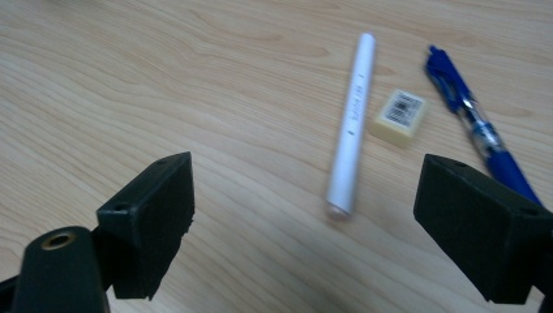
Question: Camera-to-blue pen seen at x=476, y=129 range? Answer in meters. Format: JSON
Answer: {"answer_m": 0.158}

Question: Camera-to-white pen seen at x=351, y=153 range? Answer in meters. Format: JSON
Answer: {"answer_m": 0.150}

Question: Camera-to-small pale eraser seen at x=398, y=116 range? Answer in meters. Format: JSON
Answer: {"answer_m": 0.159}

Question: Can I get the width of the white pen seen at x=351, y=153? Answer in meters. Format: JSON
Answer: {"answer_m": 0.013}

